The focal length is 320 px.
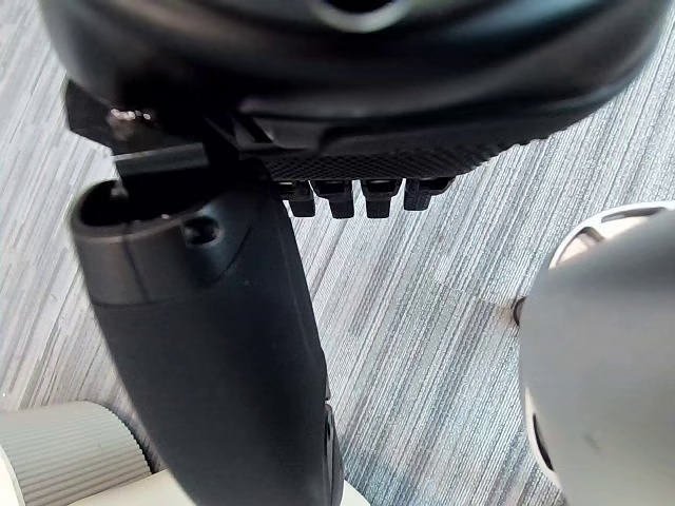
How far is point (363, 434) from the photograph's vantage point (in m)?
0.574

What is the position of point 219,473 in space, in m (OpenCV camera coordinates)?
(-0.025, 0.044, 0.065)

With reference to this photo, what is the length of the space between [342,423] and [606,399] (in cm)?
54.7

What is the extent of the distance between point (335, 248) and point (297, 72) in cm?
61.1

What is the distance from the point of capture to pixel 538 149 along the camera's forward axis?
54.9 cm

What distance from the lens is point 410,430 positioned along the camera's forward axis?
1.798 feet

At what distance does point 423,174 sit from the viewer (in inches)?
3.04

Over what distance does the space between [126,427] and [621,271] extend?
98.8cm

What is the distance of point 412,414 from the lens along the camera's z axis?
0.550 m

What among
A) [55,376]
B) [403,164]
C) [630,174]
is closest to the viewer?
[403,164]

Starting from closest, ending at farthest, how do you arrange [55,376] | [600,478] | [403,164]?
[403,164] → [600,478] → [55,376]

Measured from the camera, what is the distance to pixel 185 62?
0.041 meters

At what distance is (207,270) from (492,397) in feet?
1.892

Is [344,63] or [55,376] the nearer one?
[344,63]

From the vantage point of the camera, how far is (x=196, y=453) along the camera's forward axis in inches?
2.45

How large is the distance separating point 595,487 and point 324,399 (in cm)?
11.9

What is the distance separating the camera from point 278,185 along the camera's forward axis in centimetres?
8.1

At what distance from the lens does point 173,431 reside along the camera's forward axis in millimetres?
60

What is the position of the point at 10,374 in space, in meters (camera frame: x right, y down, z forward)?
(-1.044, 0.365, 0.970)

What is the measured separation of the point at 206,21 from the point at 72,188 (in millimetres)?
1353

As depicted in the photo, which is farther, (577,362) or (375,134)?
(577,362)

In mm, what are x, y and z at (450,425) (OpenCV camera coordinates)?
(175, 277, 528)
